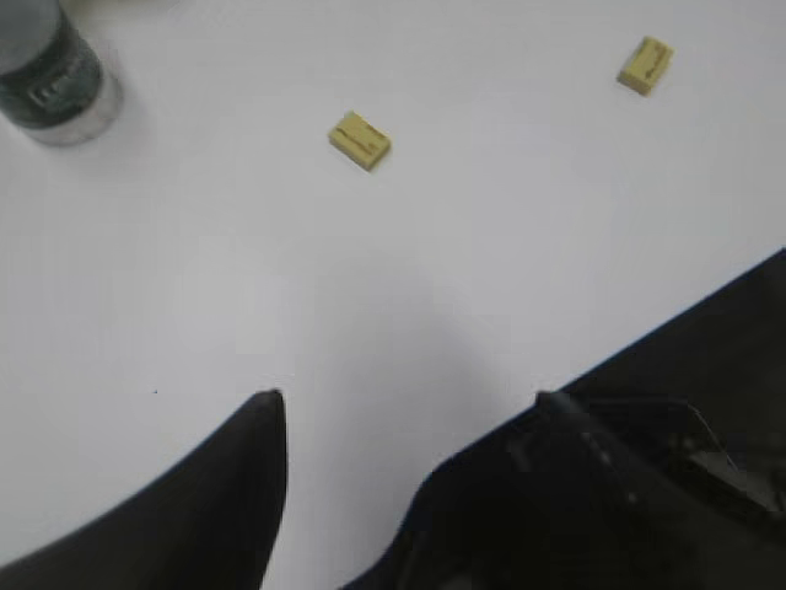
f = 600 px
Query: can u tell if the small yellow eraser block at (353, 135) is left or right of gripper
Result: Left
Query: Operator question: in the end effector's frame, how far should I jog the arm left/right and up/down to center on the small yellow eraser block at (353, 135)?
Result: Left by 2.8cm; up by 2.5cm
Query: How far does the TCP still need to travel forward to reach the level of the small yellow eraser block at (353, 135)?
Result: 25.5cm
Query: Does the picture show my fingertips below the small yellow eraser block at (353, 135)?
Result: Yes
